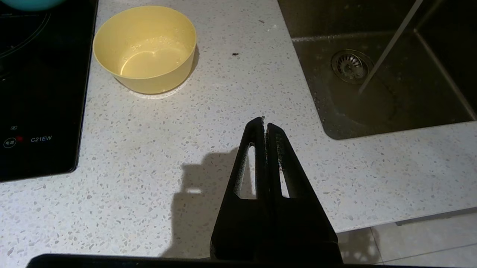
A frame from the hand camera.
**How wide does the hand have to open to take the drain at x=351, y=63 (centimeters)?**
10.0 centimeters

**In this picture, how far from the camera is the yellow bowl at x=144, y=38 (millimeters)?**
346 millimeters

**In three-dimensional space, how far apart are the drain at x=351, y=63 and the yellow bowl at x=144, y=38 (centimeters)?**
52.2 centimeters

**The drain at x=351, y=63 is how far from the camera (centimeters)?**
64.0 centimeters

